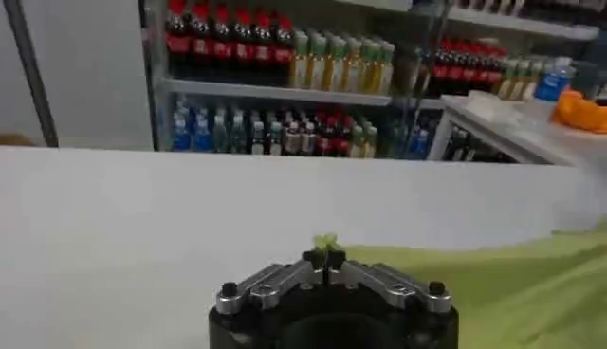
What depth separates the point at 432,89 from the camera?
4.481ft

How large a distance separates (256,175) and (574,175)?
66.2cm

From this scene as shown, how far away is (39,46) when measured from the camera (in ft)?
4.685

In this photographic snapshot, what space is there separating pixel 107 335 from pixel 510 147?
1.052 meters

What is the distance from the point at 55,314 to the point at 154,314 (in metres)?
0.072

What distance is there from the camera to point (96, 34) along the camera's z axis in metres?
1.440

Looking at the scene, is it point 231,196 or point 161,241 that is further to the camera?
point 231,196

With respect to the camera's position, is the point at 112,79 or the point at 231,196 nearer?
the point at 231,196

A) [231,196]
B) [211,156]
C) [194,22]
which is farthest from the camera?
[194,22]

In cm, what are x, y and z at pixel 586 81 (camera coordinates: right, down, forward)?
(143.5, -49.6, 158.3)

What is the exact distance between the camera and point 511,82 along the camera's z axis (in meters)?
1.425

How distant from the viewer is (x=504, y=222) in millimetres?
447

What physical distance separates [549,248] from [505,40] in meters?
1.666

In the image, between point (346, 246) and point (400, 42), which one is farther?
point (400, 42)

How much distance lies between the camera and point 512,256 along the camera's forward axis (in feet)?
1.209

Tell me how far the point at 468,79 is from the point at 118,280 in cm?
149.8

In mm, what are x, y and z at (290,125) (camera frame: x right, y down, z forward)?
(-56, -215, 1274)

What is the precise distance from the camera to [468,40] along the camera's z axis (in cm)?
141.5

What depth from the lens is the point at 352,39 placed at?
121.8cm

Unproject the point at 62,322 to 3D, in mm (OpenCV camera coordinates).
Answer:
(-184, 110, 236)

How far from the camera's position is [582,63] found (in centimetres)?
155.3

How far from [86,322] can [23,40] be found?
5.740ft

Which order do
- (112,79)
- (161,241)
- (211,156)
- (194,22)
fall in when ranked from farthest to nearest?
(112,79) > (194,22) > (211,156) > (161,241)
